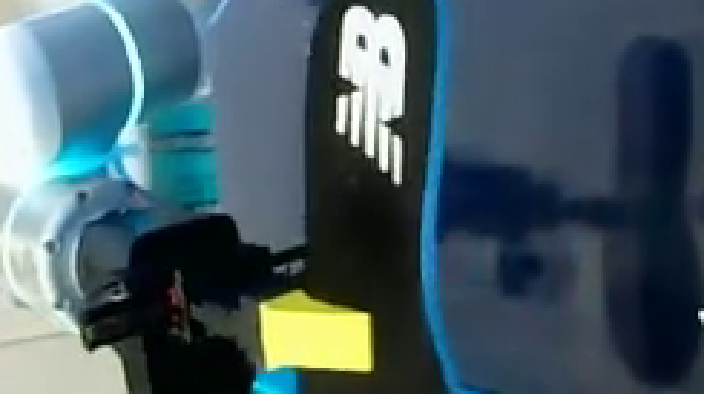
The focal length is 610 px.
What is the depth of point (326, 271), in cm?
21.9
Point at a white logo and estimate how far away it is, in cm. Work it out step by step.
Location: (372, 44)
Edge pixels: (370, 158), (373, 15)
Apparent size = √((373 - 370)² + (158 - 15)²) = 143 px
Actual size ≈ 4.8 cm
Depth = focal length × actual size / apparent size = 610 × 4.8 / 143 = 20.5 cm
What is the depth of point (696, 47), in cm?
38.9
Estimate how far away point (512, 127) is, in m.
0.531
